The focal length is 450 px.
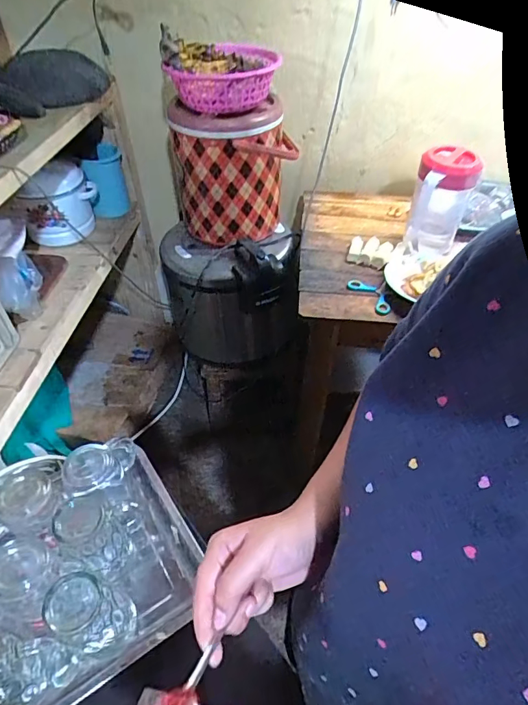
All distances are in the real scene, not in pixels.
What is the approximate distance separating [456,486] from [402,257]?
2.883 feet

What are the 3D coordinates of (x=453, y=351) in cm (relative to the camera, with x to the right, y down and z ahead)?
(11.2, -0.1, 26.6)

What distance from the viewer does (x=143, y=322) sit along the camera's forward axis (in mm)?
1636

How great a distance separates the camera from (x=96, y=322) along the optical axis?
1.608 metres

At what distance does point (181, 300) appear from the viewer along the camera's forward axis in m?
1.174

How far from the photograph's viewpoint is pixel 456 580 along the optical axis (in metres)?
0.240

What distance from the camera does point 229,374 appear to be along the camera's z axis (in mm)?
1370

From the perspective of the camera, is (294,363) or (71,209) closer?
(71,209)

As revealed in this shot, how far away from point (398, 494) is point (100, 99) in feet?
3.957

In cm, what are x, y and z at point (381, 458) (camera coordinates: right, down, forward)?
(7.6, 6.8, 29.0)

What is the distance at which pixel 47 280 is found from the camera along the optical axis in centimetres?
105.4

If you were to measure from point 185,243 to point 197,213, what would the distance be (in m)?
0.098

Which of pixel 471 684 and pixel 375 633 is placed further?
pixel 375 633

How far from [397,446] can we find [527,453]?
0.249 ft

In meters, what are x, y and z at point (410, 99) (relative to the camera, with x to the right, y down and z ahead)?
(0.373, -0.645, 1.146)

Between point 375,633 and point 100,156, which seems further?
point 100,156

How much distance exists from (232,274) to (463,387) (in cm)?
89.1

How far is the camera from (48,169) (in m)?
1.012

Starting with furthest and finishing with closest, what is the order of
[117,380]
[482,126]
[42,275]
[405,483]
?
[117,380] → [482,126] → [42,275] → [405,483]

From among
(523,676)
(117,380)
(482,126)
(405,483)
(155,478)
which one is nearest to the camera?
(523,676)

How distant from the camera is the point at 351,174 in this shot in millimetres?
1381

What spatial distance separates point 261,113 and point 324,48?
0.279 m

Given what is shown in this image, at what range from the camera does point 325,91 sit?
124.4 centimetres
